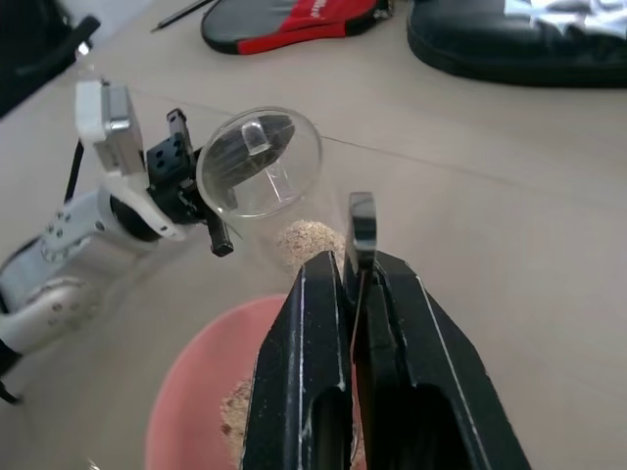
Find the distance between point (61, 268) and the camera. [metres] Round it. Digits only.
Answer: 0.25
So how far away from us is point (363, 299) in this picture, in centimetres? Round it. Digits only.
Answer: 7
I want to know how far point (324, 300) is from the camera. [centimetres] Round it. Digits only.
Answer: 7
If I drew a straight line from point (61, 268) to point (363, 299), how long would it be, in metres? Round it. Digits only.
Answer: 0.25
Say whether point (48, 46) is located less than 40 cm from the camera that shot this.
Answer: nope
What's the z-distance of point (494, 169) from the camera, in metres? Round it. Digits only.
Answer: 0.29
